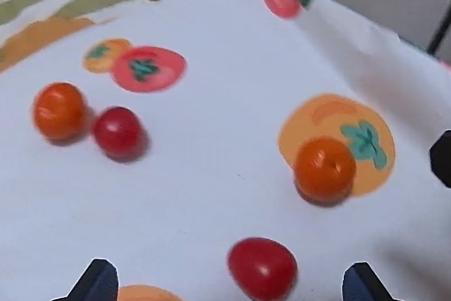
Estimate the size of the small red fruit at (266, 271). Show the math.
Real size ≈ 3.6 cm
Opposite edges: (237, 242), (288, 293)
Apparent size = √((288 − 237)² + (293 − 242)²) = 72 px
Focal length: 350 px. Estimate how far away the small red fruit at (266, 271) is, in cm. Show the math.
Distance from the camera = focal length × real size / apparent size = 350 × 3.6 / 72 = 17.5 cm
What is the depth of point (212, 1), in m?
0.335
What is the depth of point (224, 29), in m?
0.305
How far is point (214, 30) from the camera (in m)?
0.305
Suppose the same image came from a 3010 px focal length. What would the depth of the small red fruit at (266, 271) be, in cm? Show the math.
Distance from the camera = focal length × real size / apparent size = 3010 × 3.6 / 72 = 150.5 cm
